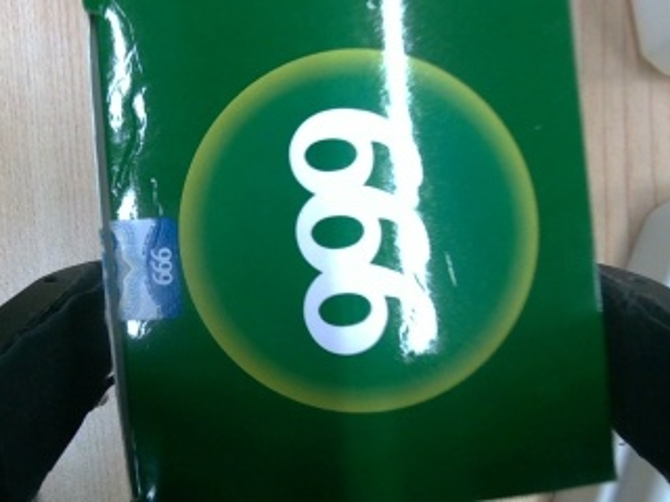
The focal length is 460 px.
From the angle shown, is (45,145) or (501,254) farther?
(45,145)

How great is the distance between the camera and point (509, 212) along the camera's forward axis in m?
0.072

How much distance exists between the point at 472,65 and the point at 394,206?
0.081 feet

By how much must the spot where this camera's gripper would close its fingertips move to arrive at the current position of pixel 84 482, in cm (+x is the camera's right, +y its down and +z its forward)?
(-7.7, 6.6, 2.2)

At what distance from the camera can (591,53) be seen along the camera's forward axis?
0.506 feet

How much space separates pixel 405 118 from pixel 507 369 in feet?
0.135

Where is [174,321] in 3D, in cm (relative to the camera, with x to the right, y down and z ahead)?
(-2.4, 1.1, 6.7)

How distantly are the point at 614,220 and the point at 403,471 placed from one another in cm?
12.5

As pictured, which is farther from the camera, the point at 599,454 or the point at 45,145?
the point at 45,145

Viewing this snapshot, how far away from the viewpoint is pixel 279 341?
0.068 m

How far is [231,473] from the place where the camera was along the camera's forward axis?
67mm

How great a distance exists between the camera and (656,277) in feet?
0.475

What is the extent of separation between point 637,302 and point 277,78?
0.065 metres

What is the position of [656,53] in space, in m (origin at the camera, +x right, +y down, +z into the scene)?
(0.098, -0.060, 0.146)

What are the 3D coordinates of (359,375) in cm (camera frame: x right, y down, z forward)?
(0.3, 1.9, 6.9)

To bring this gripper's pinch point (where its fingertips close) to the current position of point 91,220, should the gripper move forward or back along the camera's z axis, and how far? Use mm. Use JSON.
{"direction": "forward", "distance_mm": 22}

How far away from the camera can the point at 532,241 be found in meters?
0.072

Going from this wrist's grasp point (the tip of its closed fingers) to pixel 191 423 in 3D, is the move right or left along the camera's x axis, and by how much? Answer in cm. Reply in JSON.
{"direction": "left", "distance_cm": 2.1}

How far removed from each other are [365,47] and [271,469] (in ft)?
0.214

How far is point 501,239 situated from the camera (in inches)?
2.81

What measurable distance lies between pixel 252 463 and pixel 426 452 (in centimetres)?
2.6

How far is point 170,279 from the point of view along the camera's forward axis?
0.067m

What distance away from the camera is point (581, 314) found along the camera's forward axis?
0.072 metres

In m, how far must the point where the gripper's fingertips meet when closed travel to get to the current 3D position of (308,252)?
0.045

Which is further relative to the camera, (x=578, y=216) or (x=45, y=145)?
(x=45, y=145)
